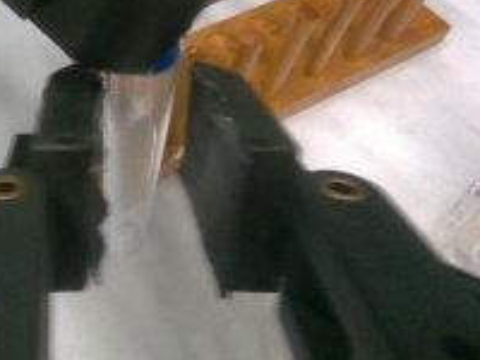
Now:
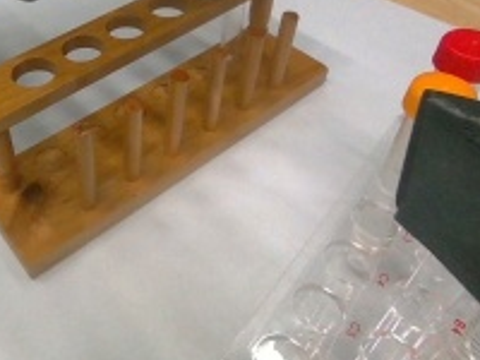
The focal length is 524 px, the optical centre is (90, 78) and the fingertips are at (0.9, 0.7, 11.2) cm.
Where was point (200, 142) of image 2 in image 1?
[300, 89]
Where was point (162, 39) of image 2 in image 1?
out of view
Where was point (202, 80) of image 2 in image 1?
[323, 21]
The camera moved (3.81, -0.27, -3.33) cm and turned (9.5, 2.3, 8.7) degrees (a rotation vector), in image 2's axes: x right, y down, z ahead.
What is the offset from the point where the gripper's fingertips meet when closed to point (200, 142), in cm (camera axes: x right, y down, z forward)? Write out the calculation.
In image 1: (300, 89)
Lens distortion: small
Corrected for the turn = (300, 89) rotated by (-9.5, -2.3, -8.7) degrees = (284, 145)
Disparity in x = 284 − 200 = 84 px
Pixels from centre = 284 − 90 = 194 px
Depth = (focal length × move right − pixels from centre × move ahead) / disparity = (524 × 3.81 − 194 × (-3.33)) / 84 = (1996.44 − (-646.02)) / 84 = 2642.46 / 84 = 31.5 cm
Right of the camera = (x − centre x) × depth / focal length = (200 − 90) × 31.5 / 524 = 6.6 cm
Down from the camera = (y − centre y) × depth / focal length = (142 − 78) × 31.5 / 524 = 3.8 cm
Offset = (right, down, depth) − fingertips = (6.6, 3.8, 31.5) − (0.9, 0.7, 11.2) = (5.7, 3.1, 20.3) cm
Between the fingers? no
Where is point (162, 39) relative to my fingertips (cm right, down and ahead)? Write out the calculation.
In image 1: out of view, so can't triangulate
Depth by eye ≈ 28.0 cm
Right of the camera = (x − centre x) × depth / focal length = (162 − 90) × 28.0 / 524 = 3.8 cm
Down from the camera = (y − centre y) × depth / focal length = (39 − 78) × 28.0 / 524 = -2.1 cm
Offset = (right, down, depth) − fingertips = (3.8, -2.1, 28.0) − (0.9, 0.7, 11.2) = (2.9, -2.8, 16.8) cm
Between the fingers? no
